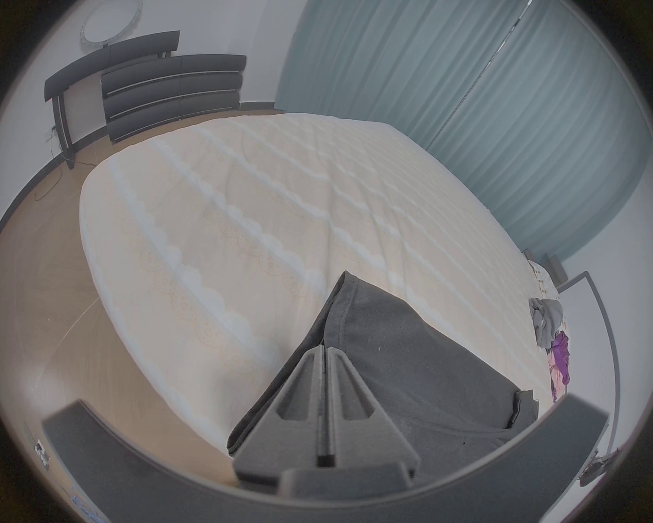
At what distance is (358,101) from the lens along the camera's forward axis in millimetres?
1197

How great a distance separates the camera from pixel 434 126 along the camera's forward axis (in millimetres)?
1009

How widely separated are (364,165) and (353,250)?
261 mm

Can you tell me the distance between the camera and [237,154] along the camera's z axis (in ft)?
0.72

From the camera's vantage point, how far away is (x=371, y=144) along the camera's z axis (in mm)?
487

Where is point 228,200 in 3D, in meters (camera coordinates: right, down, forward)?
(-0.109, -0.068, 0.175)

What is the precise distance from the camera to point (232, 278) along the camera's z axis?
0.448ft

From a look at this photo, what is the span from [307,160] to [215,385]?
12.63 inches

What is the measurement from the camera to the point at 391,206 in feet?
0.99

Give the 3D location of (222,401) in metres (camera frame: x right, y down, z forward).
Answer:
(-0.071, 0.095, 0.090)

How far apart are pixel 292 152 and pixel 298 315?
27.6 centimetres

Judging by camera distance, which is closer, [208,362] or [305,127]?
[208,362]

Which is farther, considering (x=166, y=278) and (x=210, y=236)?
(x=210, y=236)

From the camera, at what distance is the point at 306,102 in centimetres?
144.1

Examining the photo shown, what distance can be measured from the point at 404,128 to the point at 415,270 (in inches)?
59.57

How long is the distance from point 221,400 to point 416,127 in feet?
5.64

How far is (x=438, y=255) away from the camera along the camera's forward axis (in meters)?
0.28

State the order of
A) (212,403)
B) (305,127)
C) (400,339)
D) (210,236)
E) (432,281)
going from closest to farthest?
(212,403)
(210,236)
(400,339)
(432,281)
(305,127)

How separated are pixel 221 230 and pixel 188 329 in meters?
0.09

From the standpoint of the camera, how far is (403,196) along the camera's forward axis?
34.9 cm

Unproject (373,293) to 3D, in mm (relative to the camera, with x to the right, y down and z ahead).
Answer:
(48, 32, 174)

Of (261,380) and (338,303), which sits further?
(338,303)

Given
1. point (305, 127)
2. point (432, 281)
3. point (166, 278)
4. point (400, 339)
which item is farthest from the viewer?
point (305, 127)
